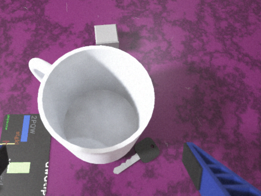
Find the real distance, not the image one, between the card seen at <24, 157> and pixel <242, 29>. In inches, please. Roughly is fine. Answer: approx 13 inches
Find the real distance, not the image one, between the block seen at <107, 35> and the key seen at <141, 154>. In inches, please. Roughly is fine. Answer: approx 6 inches
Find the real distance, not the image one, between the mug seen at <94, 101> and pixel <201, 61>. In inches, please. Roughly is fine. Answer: approx 6 inches
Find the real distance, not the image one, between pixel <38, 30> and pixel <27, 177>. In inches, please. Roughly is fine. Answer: approx 7 inches
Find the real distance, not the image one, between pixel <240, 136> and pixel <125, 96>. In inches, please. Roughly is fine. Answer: approx 5 inches
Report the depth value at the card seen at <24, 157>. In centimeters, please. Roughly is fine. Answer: About 22 centimeters.
